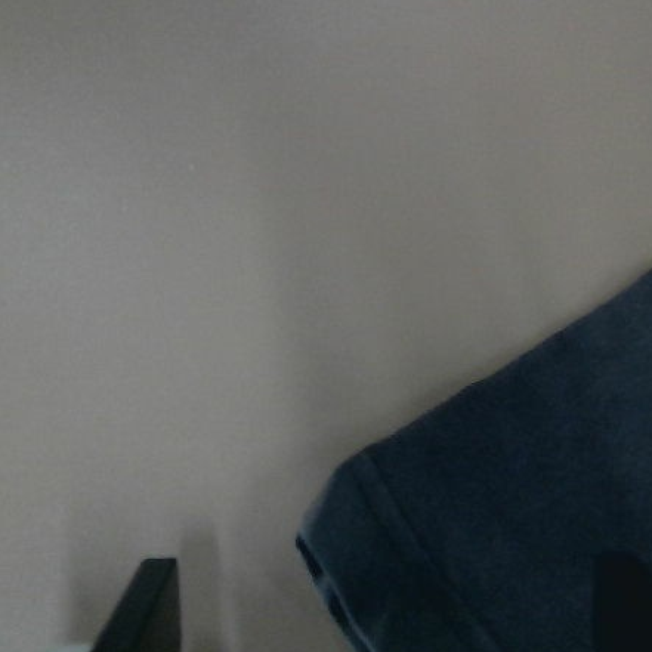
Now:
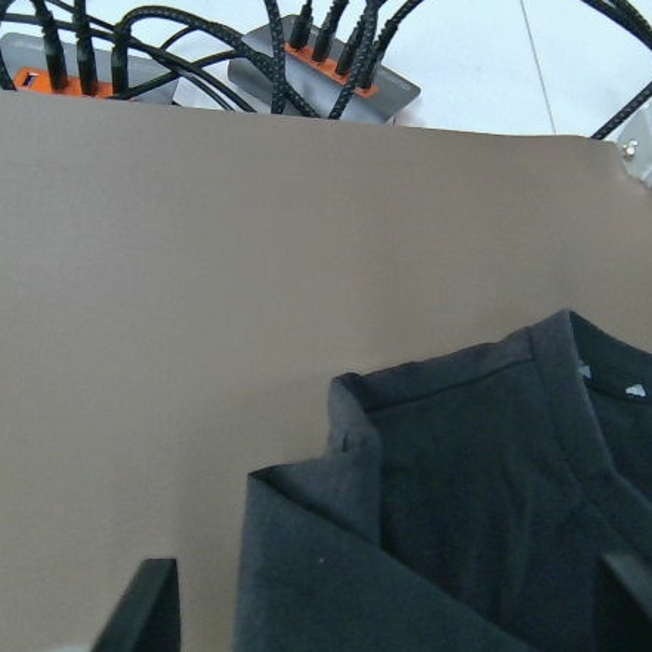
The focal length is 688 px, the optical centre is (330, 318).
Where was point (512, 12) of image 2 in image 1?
out of view
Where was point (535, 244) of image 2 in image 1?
out of view
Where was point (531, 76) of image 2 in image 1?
out of view
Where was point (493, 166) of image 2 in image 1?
out of view
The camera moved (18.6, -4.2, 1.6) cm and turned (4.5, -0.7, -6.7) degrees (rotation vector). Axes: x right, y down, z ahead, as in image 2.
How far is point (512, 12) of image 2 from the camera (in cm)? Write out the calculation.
In image 1: out of view, so can't triangulate
Estimated depth: about 48.3 cm
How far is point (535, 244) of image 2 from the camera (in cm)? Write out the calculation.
In image 1: out of view, so can't triangulate
Estimated depth: about 30.7 cm
